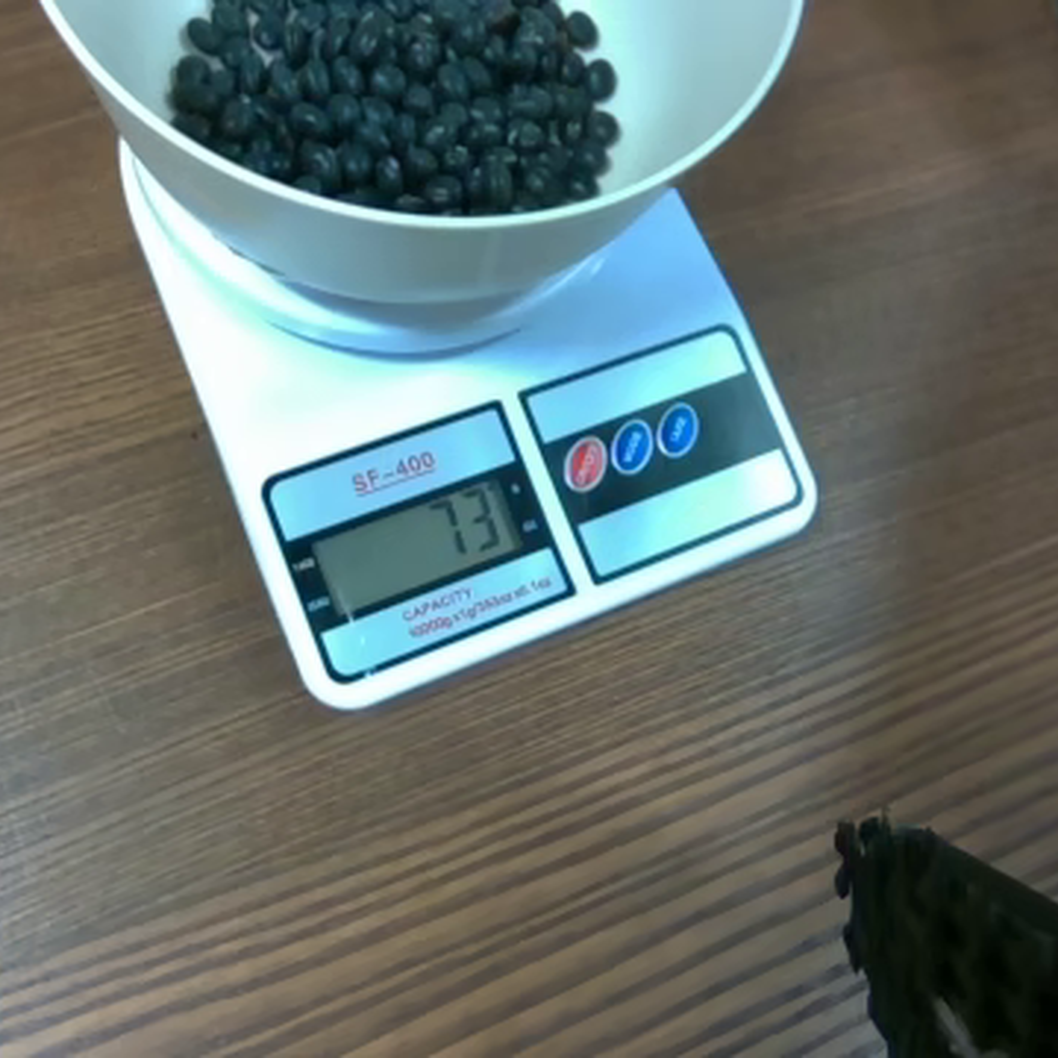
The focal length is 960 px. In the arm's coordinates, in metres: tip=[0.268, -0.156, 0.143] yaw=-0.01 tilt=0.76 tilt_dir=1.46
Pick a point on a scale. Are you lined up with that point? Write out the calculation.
Scale: pixel (515, 456)
Spot straight below the gripper: (365, 845)
Offset right in the picture: about 0.037 m
Offset up in the picture: about 0.098 m
Picture right, in the arm's axes = (cos(yaw), sin(yaw)) = (cos(-0.01), sin(-0.01)) = (1.000, -0.010)
Picture up, in the arm's axes = (-sin(yaw), cos(yaw)) = (0.010, 1.000)
Move = offset right * picture right + offset up * picture up = 0.037 * (1.000, -0.010) + 0.098 * (0.010, 1.000) = (0.038, 0.098) m
Goal = tip + move = (0.268, -0.156) + (0.038, 0.098) = (0.306, -0.058) m
Distance to move = sqrt(0.038^2 + 0.098^2) = 0.105 m
Lined up (within 0.02 m)? 0.105 >= 0.02, so no
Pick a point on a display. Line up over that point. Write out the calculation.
Display: pixel (448, 533)
Spot straight below the gripper: (365, 845)
Offset right in the picture: about 0.019 m
Offset up in the picture: about 0.077 m
Picture right, in the arm's axes = (cos(yaw), sin(yaw)) = (cos(-0.01), sin(-0.01)) = (1.000, -0.010)
Picture up, in the arm's axes = (-sin(yaw), cos(yaw)) = (0.010, 1.000)
Move = offset right * picture right + offset up * picture up = 0.019 * (1.000, -0.010) + 0.077 * (0.010, 1.000) = (0.020, 0.077) m
Goal = tip + move = (0.268, -0.156) + (0.020, 0.077) = (0.288, -0.079) m
Distance to move = sqrt(0.020^2 + 0.077^2) = 0.080 m
Lined up before the move (within 0.02 m)? 0.080 >= 0.02, so no
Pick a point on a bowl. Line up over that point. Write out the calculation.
Bowl: pixel (697, 48)
Spot straight below the gripper: (365, 845)
Offset right in the picture: about 0.075 m
Offset up in the picture: about 0.189 m
Picture right, in the arm's axes = (cos(yaw), sin(yaw)) = (cos(-0.01), sin(-0.01)) = (1.000, -0.010)
Picture up, in the arm's axes = (-sin(yaw), cos(yaw)) = (0.010, 1.000)
Move = offset right * picture right + offset up * picture up = 0.075 * (1.000, -0.010) + 0.189 * (0.010, 1.000) = (0.077, 0.188) m
Goal = tip + move = (0.268, -0.156) + (0.077, 0.188) = (0.345, 0.032) m
Distance to move = sqrt(0.077^2 + 0.188^2) = 0.203 m
Lined up before the move (within 0.02 m)? 0.203 >= 0.02, so no
